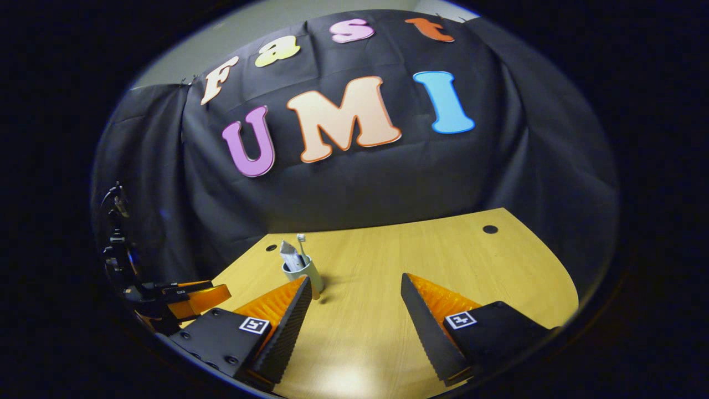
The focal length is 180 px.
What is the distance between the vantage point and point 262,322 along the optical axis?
0.208 ft

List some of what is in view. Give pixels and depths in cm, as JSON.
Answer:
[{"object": "cup", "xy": [307, 271], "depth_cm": 37.1}]

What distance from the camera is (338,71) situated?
53.5 centimetres

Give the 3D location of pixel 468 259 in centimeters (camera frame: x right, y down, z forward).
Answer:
(28.9, 15.7, 36.1)

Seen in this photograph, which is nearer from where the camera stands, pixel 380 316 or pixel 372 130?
pixel 380 316

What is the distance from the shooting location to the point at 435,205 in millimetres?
663

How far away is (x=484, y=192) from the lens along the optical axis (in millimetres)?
600

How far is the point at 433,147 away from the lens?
587mm

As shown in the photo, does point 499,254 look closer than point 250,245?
Yes

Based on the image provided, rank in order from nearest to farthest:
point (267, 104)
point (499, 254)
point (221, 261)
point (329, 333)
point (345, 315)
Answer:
point (329, 333)
point (345, 315)
point (499, 254)
point (267, 104)
point (221, 261)

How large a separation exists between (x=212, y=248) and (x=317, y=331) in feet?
2.89

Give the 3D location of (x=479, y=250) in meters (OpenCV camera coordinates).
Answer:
(0.342, 0.142, 0.380)

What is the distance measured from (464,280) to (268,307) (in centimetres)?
38.2

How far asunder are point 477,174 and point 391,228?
436mm

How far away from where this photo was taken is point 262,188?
0.75m

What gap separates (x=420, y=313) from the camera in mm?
88

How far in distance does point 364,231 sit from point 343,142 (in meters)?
0.40

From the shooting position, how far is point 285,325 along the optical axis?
7.1cm
